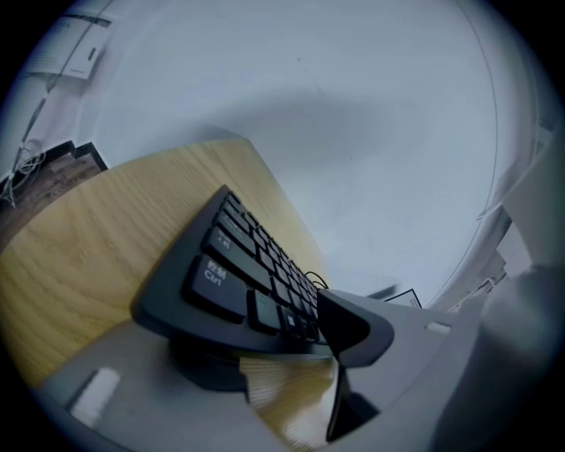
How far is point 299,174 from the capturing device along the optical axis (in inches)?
16.40

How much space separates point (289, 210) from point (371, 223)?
39.9cm

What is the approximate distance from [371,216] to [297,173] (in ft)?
1.208

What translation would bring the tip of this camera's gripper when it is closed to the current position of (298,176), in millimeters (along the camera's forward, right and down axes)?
(310, 48, -220)

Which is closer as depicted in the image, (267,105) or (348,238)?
(267,105)

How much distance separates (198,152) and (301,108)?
12.65 inches

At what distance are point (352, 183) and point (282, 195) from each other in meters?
0.256

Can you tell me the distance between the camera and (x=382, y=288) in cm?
94.0

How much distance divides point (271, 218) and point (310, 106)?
32.7 centimetres

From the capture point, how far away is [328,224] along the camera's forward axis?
547 millimetres

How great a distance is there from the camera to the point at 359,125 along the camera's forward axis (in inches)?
12.02

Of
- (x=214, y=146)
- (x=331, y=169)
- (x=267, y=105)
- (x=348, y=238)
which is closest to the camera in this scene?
(x=214, y=146)

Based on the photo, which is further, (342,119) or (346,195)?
(346,195)

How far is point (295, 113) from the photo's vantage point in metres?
0.299

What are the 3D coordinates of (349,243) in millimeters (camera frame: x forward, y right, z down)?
(612, 331, 82)

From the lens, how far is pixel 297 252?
0.321 meters

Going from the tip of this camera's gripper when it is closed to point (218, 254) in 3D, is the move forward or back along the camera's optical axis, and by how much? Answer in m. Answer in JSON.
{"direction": "back", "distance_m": 0.034}

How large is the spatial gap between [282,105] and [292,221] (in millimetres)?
331

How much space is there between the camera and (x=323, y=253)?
2.182 ft

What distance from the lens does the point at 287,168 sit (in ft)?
1.326

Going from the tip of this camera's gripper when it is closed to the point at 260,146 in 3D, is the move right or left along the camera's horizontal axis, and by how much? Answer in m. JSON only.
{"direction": "left", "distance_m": 0.070}

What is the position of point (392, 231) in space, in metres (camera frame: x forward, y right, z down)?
(0.552, 0.550, 0.025)

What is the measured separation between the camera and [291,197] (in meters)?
0.471

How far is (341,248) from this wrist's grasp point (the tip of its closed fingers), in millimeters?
605

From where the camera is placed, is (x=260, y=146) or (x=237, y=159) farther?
(x=260, y=146)

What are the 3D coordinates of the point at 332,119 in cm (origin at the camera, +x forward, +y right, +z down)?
(30.4, 14.3, -30.4)

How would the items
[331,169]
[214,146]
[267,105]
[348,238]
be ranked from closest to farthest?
[214,146] < [267,105] < [331,169] < [348,238]
